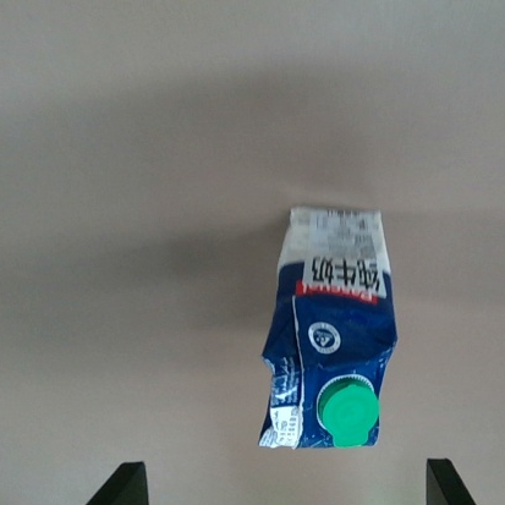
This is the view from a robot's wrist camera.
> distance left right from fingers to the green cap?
right 0.027 m
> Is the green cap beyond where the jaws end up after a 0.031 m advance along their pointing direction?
yes
